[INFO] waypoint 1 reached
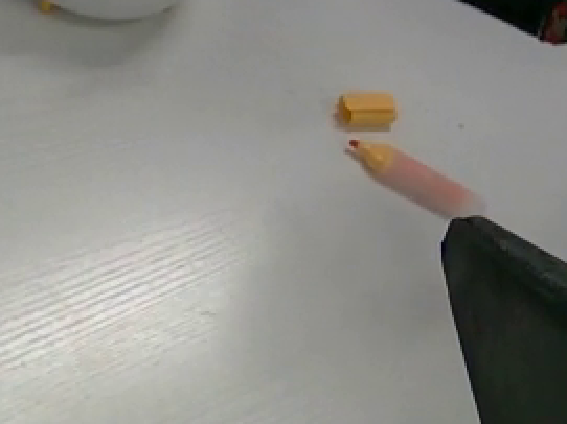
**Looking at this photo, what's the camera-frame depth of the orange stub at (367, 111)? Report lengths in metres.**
0.576 m

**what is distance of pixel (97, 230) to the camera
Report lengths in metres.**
0.458 m

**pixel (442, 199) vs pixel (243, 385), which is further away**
pixel (442, 199)

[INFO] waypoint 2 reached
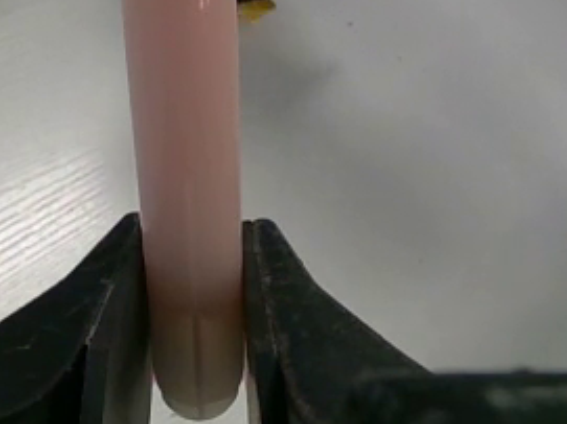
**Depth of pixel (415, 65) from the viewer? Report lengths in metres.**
0.600 m

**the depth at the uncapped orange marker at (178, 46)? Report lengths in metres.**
0.096 m

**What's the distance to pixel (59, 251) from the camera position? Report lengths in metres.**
0.414 m

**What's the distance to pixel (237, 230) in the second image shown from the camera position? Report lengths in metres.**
0.115 m

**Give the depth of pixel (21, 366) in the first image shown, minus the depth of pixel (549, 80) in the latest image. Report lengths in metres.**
-0.257 m

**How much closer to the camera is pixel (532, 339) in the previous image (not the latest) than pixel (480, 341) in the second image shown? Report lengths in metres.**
0.395 m

